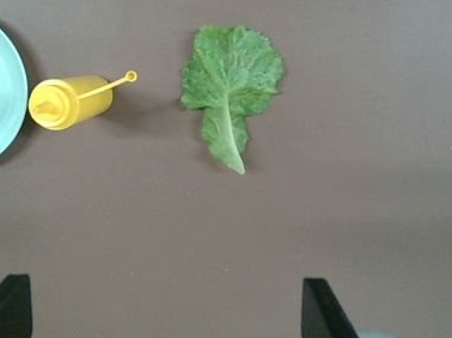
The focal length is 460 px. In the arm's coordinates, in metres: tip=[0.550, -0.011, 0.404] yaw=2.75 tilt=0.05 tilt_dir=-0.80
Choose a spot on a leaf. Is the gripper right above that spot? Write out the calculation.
Leaf: pixel (234, 69)
Spot straight below the gripper: (203, 139)
Gap right in the picture ~ 0.037 m
Gap up in the picture ~ 0.080 m
Picture right, in the arm's axes = (cos(yaw), sin(yaw)) = (cos(2.75), sin(2.75)) = (-0.924, 0.382)
Picture up, in the arm's axes = (-sin(yaw), cos(yaw)) = (-0.382, -0.924)
Move = gap right * picture right + gap up * picture up = 0.037 * (-0.924, 0.382) + 0.080 * (-0.382, -0.924) = (-0.065, -0.060) m
Target = tip + move = (0.550, -0.011) + (-0.065, -0.060) = (0.485, -0.071) m
Length of the move = sqrt((-0.065)**2 + (-0.060)**2) = 0.088 m
Lined up (within 0.02 m)? 0.088 >= 0.02, so no
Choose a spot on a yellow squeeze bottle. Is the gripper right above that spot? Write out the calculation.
Yellow squeeze bottle: pixel (61, 103)
Spot straight below the gripper: (203, 139)
Gap right in the picture ~ -0.123 m
Gap up in the picture ~ 0.052 m
Picture right, in the arm's axes = (cos(yaw), sin(yaw)) = (cos(2.75), sin(2.75)) = (-0.924, 0.382)
Picture up, in the arm's axes = (-sin(yaw), cos(yaw)) = (-0.382, -0.924)
Move = gap right * picture right + gap up * picture up = -0.123 * (-0.924, 0.382) + 0.052 * (-0.382, -0.924) = (0.094, -0.095) m
Target = tip + move = (0.550, -0.011) + (0.094, -0.095) = (0.644, -0.106) m
Length of the move = sqrt(0.094**2 + (-0.095)**2) = 0.134 m
Lined up (within 0.02 m)? 0.134 >= 0.02, so no
